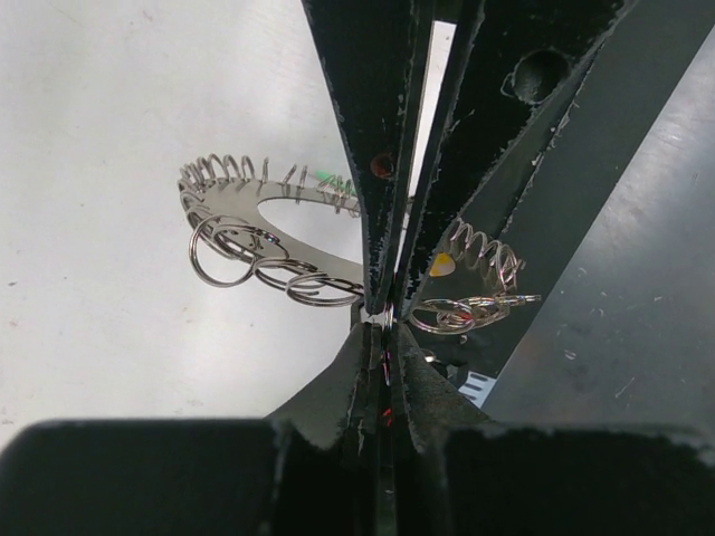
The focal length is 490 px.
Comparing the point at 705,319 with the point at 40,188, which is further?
the point at 705,319

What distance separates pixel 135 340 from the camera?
402 mm

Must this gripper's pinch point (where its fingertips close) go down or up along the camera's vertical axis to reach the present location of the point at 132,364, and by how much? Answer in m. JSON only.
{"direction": "down", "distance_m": 0.060}

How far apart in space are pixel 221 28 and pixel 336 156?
111 millimetres

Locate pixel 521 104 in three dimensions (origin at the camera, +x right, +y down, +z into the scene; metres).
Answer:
(0.027, -0.027, 0.077)

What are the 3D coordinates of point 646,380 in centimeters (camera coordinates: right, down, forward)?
(27.0, 10.5, 43.1)

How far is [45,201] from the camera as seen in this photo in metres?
0.362

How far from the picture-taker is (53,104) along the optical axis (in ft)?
1.112

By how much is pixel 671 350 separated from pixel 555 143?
228 millimetres

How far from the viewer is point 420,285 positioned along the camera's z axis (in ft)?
0.390

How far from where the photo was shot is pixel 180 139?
0.348 metres

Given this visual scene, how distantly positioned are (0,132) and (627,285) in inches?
19.14

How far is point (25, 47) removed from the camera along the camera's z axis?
1.071ft

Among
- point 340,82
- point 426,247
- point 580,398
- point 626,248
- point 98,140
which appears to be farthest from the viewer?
point 580,398

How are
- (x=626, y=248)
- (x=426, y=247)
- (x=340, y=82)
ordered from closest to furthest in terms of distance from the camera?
(x=340, y=82) → (x=426, y=247) → (x=626, y=248)

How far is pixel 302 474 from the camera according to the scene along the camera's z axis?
0.130 feet

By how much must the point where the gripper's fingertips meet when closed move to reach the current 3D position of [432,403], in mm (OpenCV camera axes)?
(4, 3, -67)

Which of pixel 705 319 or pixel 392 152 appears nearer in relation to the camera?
pixel 392 152

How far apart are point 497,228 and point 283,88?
0.621 ft

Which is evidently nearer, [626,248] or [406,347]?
[406,347]

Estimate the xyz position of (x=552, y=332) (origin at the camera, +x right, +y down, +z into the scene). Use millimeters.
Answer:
(170, 56, 410)

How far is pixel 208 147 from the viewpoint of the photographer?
13.80 inches

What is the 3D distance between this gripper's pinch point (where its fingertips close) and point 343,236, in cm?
22.9

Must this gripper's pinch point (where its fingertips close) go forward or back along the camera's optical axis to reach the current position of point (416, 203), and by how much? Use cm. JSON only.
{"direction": "back", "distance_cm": 4.9}

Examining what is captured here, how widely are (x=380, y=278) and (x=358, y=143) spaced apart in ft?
0.125

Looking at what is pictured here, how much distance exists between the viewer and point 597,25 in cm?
6.5

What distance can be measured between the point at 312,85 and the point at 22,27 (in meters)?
0.184
